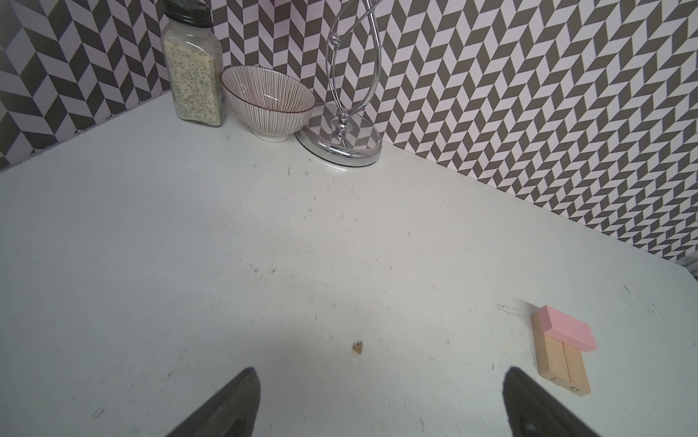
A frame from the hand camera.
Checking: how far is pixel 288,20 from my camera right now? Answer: It's roughly 17.2 in from the lens.
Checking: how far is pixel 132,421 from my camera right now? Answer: It's roughly 6.1 in from the lens.
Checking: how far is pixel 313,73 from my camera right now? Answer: It's roughly 18.6 in from the lens.
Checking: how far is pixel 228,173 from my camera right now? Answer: It's roughly 12.5 in from the lens.
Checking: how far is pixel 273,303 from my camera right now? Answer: It's roughly 8.7 in from the lens.
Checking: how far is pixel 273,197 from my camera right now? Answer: It's roughly 12.1 in from the lens.
